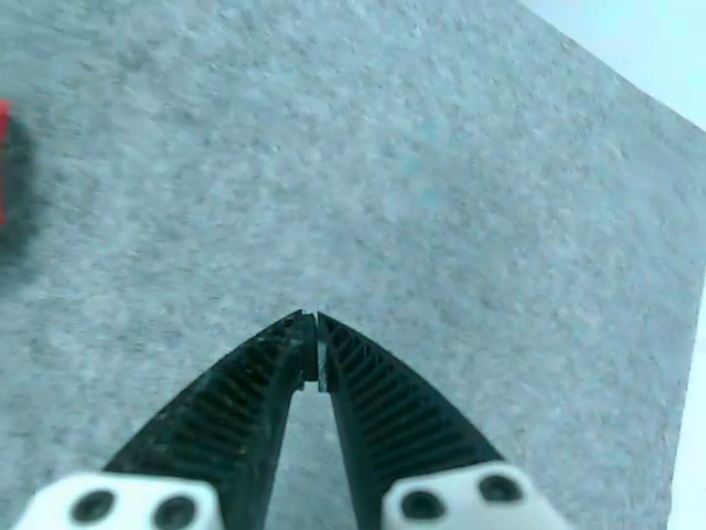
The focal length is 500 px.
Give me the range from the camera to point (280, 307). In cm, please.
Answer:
25.2 cm
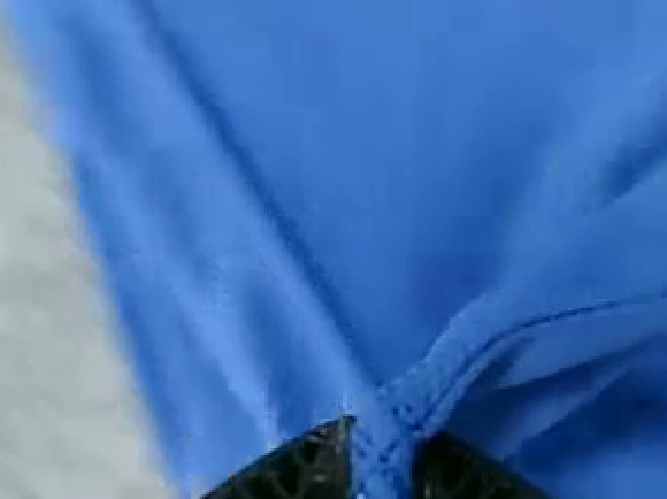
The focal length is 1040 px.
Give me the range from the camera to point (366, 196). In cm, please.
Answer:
16.9 cm
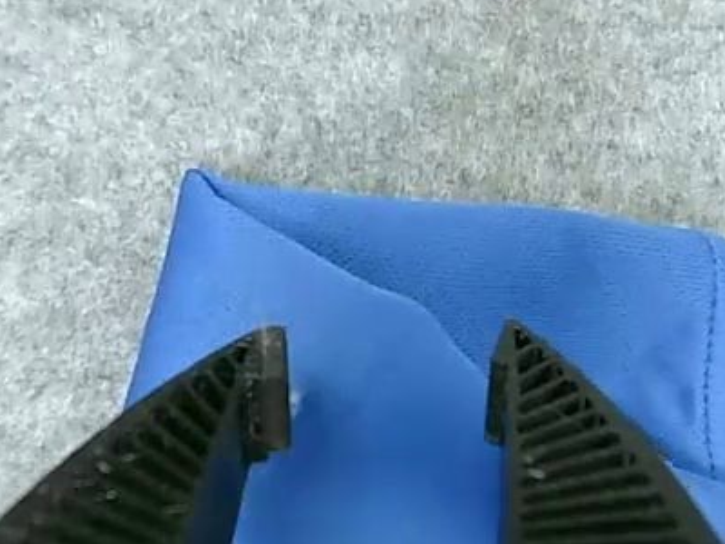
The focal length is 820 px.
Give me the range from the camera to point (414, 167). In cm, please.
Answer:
18.7 cm
